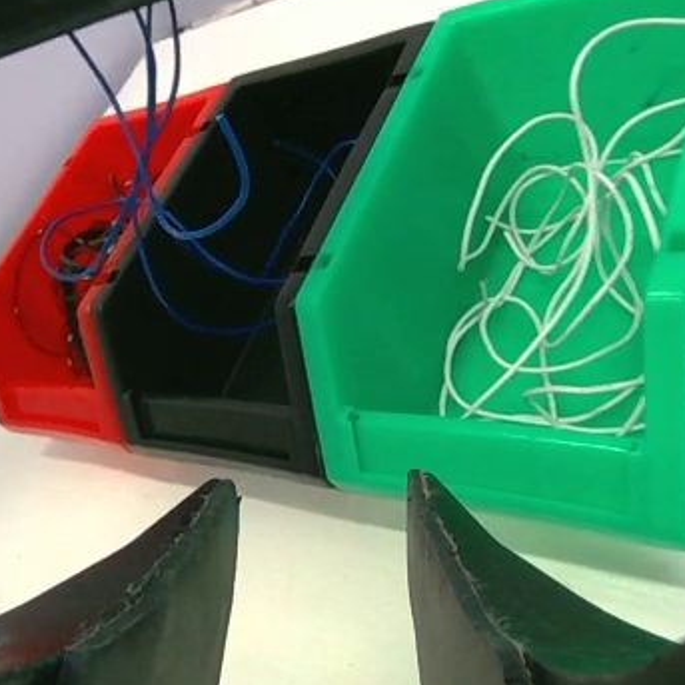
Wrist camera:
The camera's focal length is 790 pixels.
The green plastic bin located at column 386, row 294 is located 136 mm from the end effector's fingertips.
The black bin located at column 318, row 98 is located 258 mm from the end effector's fingertips.
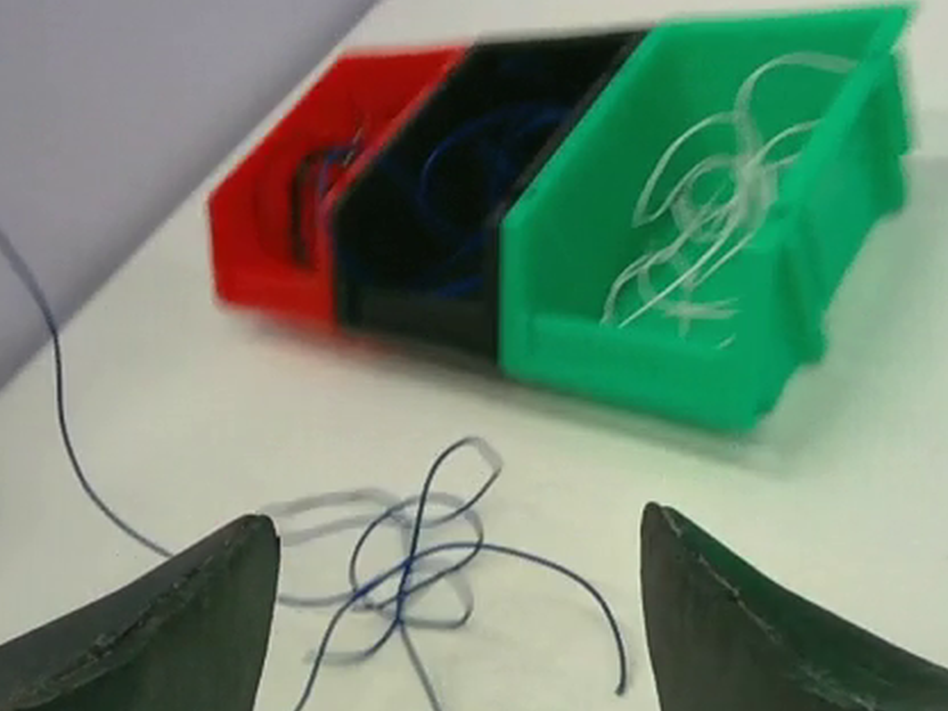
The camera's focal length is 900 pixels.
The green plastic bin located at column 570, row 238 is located 272 mm from the end effector's fingertips.
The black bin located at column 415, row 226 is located 363 mm from the end effector's fingertips.
